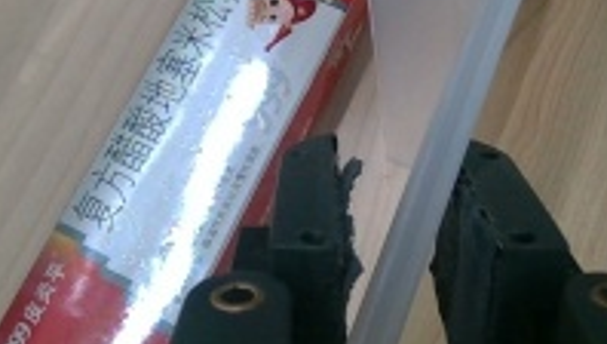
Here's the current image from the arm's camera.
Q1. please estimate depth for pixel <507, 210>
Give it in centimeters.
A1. 8.1 centimeters

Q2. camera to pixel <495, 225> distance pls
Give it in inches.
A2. 3.1 inches

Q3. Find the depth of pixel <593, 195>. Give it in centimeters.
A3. 17.9 centimeters

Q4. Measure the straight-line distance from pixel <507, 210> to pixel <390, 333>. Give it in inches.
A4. 0.8 inches

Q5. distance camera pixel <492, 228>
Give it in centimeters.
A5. 7.8 centimeters

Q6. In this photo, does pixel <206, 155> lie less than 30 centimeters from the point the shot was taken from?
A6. yes

